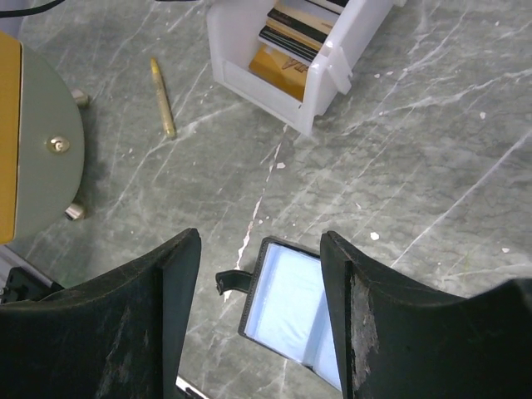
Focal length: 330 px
[INFO] the card holder at (285,315) horizontal offset from tool tip: 1.5 cm to the right
[INFO] the thin yellow pen at (165,110) sideways correction: 12.4 cm to the left
[INFO] side offset the white box at (235,21): 3.1 cm to the left
[INFO] fingertips to the card holder at (285,315) along approach axis: 2.6 cm
[INFO] estimated depth of the white box at (235,21): 29.5 cm
